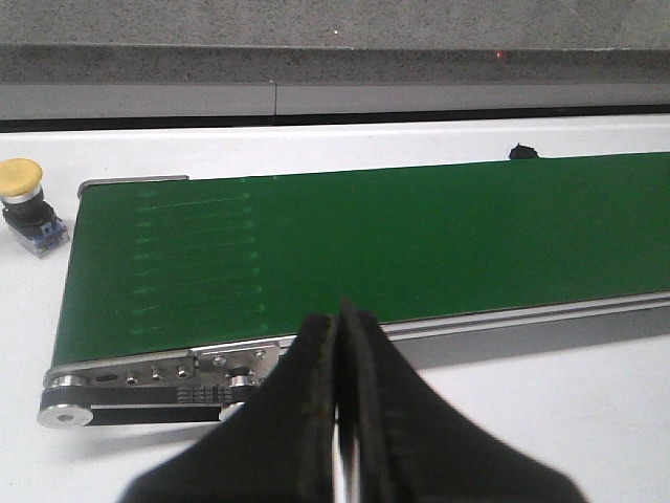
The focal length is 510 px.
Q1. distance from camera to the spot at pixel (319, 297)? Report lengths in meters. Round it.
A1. 0.34 meters

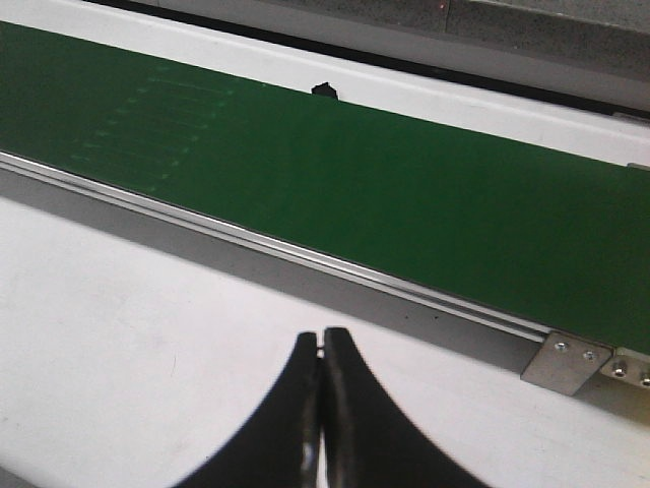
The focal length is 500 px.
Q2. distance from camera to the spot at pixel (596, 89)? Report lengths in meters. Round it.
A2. 0.49 meters

